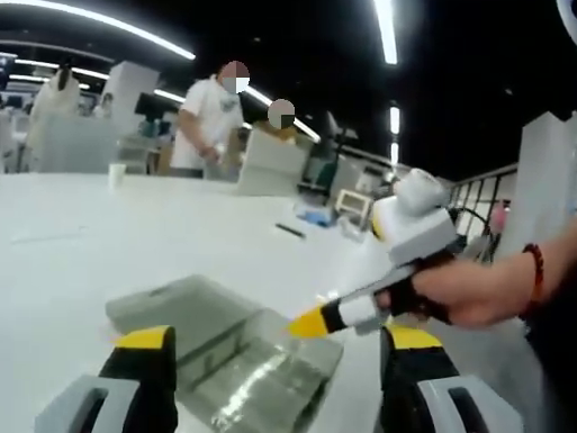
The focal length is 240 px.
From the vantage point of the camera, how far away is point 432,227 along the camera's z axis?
17.3cm

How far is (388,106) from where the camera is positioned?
378.7cm

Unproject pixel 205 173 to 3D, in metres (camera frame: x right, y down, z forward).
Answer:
(-0.564, -0.297, 1.550)

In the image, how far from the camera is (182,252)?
45.0cm

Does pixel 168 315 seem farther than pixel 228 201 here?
No

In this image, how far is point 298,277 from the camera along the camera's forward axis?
0.514 metres

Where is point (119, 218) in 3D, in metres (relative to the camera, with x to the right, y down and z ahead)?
(-0.413, 0.001, 0.483)

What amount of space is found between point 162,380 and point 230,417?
6.34 inches

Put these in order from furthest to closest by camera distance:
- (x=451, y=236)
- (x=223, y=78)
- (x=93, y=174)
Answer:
(x=223, y=78), (x=93, y=174), (x=451, y=236)

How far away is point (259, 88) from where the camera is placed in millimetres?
4581

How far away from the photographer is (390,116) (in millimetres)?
4085

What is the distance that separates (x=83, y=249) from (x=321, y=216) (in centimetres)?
101.7

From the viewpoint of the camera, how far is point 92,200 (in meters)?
0.516

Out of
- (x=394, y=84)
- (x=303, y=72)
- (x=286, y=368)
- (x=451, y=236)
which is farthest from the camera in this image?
(x=303, y=72)

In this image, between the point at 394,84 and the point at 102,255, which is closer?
the point at 102,255

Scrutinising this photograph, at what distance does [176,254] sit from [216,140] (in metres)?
1.275

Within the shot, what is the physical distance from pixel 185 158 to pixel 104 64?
177.27 inches

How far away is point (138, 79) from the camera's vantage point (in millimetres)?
3575

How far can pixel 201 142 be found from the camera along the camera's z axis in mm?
1395

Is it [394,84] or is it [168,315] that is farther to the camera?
[394,84]

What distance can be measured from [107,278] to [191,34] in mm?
4257

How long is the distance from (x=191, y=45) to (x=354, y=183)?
4.756 meters

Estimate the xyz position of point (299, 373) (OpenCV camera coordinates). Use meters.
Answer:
(0.016, 0.189, 0.244)
